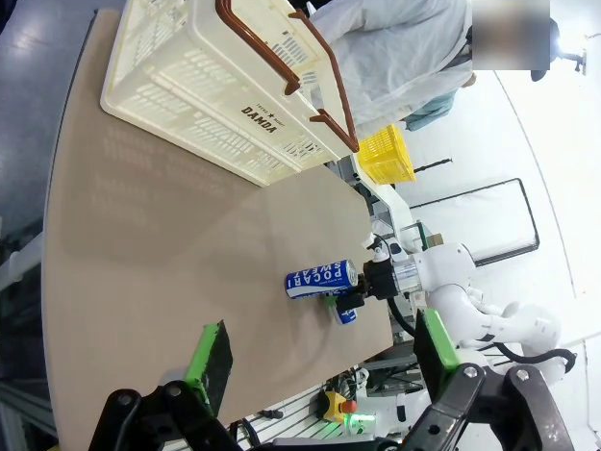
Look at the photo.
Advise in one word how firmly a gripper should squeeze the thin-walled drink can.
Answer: Gently
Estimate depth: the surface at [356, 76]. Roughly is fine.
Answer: The surface at [356, 76] sits about 102 cm away.
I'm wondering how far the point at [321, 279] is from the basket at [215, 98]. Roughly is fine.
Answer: It comes to 37 cm.
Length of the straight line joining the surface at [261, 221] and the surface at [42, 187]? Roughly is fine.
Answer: Roughly 106 cm.
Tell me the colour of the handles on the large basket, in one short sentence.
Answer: The handles are brown.
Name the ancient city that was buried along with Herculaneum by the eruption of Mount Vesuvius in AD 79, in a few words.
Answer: The city of Pompeii
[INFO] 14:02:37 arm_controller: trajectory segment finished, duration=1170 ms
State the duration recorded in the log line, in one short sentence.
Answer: The recorded duration is 1170 ms.
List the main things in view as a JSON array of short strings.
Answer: ["cream basket with brown handles", "blue and white cans", "yellow basket", "white robot arm", "table", "person", "green and black gripper fingers"]
